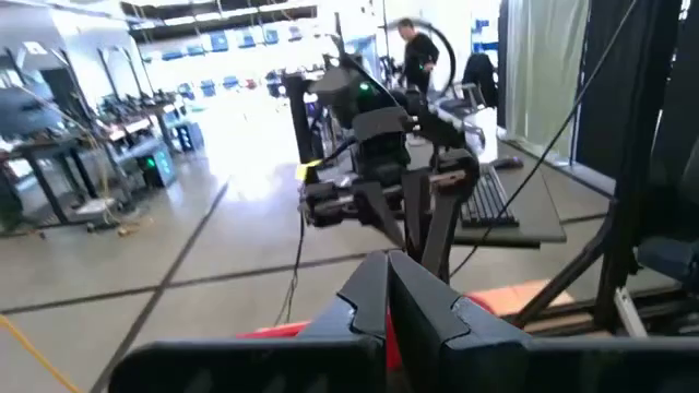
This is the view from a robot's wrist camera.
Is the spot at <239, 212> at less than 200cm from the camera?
no
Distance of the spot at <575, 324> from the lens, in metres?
It's about 0.717m away.
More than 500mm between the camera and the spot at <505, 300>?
yes
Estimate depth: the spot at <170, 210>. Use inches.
Maybe 141.4in.
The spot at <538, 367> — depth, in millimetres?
That's 35mm.
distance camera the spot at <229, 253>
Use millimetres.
Close to 2732mm.
